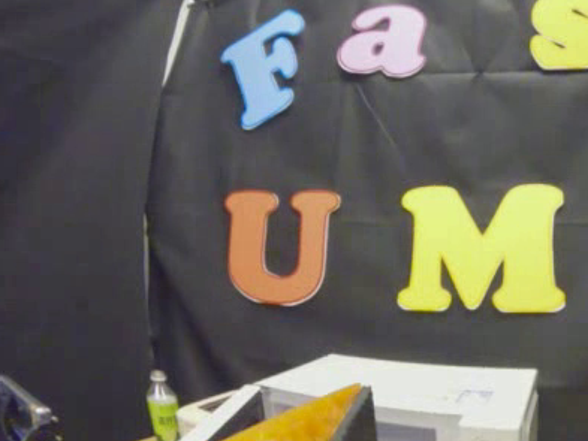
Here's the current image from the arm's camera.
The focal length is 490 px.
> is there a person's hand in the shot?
No, there's no hand in the shot.
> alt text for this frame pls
Colorful cutout letters on a black cloth backdrop above a white boxy object and a small bottle.
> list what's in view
Colored cutout letters on a black cloth backdrop, a small bottle with a green label, a white boxy object and an orange-brown panel with dark edges.
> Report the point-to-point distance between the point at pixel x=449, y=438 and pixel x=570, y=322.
From the point at pixel x=449, y=438 to pixel x=570, y=322 it is 42.7 centimeters.
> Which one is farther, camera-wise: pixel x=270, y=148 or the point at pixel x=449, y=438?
As for pixel x=270, y=148 and the point at pixel x=449, y=438, the farther away is pixel x=270, y=148.
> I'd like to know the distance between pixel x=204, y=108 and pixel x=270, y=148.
The 3D distance between pixel x=204, y=108 and pixel x=270, y=148 comes to 25.5 centimeters.
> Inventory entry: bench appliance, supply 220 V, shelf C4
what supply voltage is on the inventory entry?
220 V
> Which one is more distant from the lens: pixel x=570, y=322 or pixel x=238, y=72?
Checking pixel x=570, y=322 against pixel x=238, y=72, the farther from the camera turns out to be pixel x=238, y=72.
